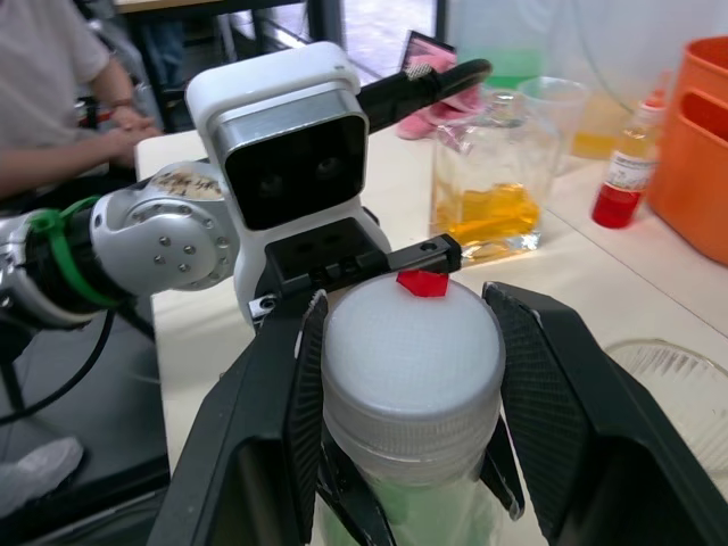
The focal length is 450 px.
1. Would the white cap @ 413,370 need a longer hook than the bottle @ 633,162 to pull it in to the camera?
1: no
2: yes
1
2. Which way should I push the bottle @ 633,162 to get it farther from the white cap @ 413,370: left or right, from the camera's view?
1: left
2: right
2
3. Scanning this photo from bottom to top, which do you reach first, the white cap @ 413,370 or the bottle @ 633,162?
1: the bottle
2: the white cap
2
4. Which border of the frame, left or right, lies nearest the bottle @ 633,162?
1: left
2: right
2
